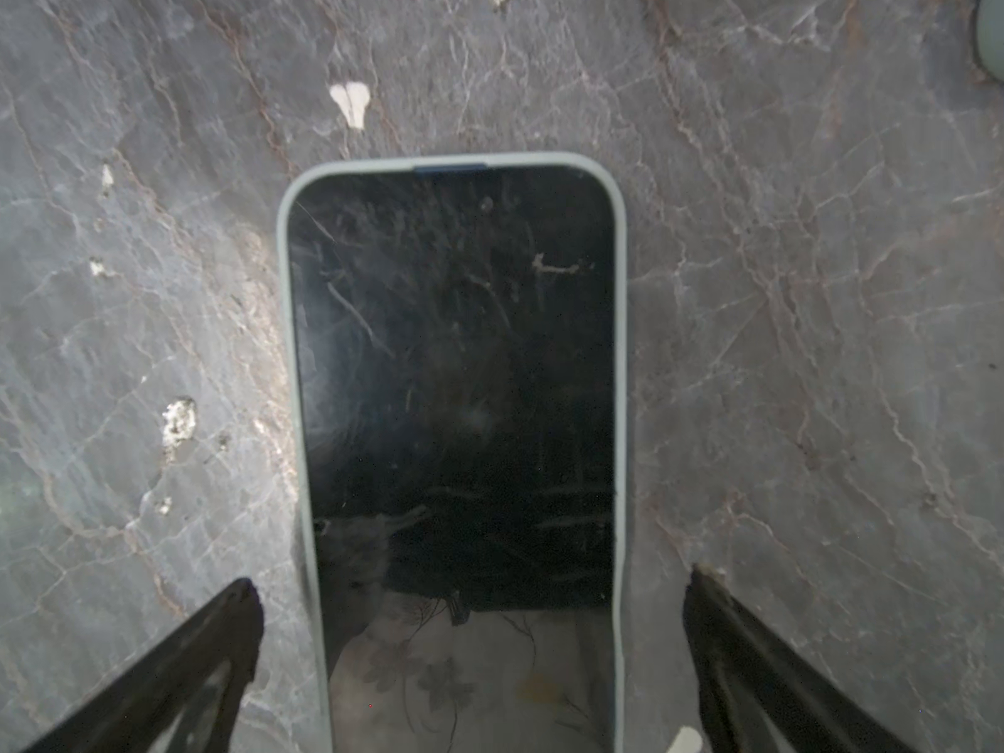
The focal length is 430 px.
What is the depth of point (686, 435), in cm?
10.9
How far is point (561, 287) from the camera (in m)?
0.09
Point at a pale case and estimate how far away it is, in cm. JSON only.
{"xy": [297, 340], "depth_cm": 9.4}
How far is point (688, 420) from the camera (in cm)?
10.8
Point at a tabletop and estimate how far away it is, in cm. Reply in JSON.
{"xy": [46, 325], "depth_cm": 10.2}
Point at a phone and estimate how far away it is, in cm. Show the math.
Pixel: (450, 391)
Endpoints: (306, 457), (627, 452)
Size in pixels = √((627 - 306)² + (457 - 452)²) = 321 px
Real size ≈ 7.3 cm
Distance from the camera = focal length × real size / size in pixels = 430 × 7.3 / 321 = 9.8 cm
